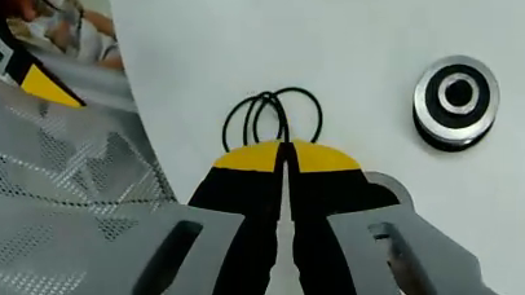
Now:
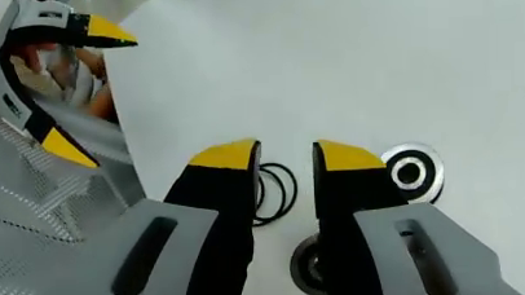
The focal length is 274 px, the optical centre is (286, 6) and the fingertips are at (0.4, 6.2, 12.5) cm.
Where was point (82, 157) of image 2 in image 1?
[68, 99]
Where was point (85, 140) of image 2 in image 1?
[82, 88]
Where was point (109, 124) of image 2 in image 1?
[113, 73]
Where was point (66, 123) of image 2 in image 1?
[60, 71]
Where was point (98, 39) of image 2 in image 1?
out of view
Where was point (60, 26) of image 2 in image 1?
out of view
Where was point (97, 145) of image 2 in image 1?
[96, 93]
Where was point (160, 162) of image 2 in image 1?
[170, 107]
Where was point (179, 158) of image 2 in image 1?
[190, 105]
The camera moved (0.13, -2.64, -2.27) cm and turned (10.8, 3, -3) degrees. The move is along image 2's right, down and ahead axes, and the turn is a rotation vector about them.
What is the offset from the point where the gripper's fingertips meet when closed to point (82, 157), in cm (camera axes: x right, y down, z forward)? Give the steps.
In image 1: (68, 99)
Lens distortion: too large to triangulate
Estimated depth ≈ 14.2 cm
Right of the camera ≈ -15.6 cm
Down from the camera ≈ 11.5 cm
From the fingertips = (right, down, depth) − fingertips = (-15.6, 11.5, 14.2) − (0.4, 6.2, 12.5) = (-16.0, 5.3, 1.7) cm
Is that point where the fingertips would close? no
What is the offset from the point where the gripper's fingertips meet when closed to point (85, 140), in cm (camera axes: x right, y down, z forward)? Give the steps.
In image 1: (82, 88)
Lens distortion: too large to triangulate
Estimated depth ≈ 21.0 cm
Right of the camera ≈ -21.6 cm
Down from the camera ≈ 14.4 cm
From the fingertips = (right, down, depth) − fingertips = (-21.6, 14.4, 21.0) − (0.4, 6.2, 12.5) = (-22.0, 8.2, 8.5) cm
Is that point where the fingertips would close? no
